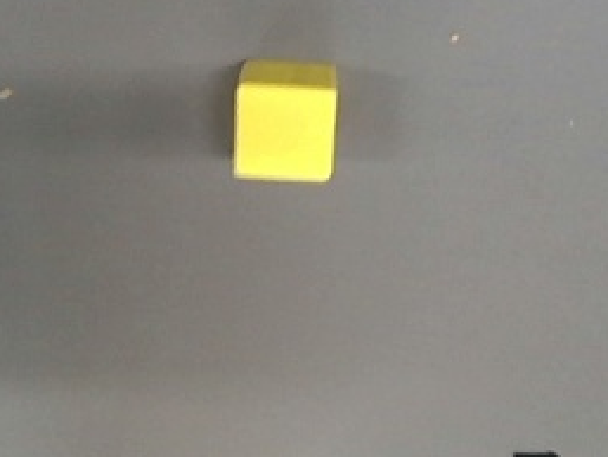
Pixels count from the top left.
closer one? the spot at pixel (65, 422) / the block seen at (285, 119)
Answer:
block seen at (285, 119)
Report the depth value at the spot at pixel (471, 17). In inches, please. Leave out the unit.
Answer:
18.5
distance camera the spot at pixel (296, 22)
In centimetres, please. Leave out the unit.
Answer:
47.4
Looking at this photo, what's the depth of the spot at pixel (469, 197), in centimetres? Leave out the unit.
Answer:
51.5
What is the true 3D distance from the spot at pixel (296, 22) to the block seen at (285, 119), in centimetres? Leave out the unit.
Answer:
6.1
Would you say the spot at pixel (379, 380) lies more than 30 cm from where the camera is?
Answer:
Yes.
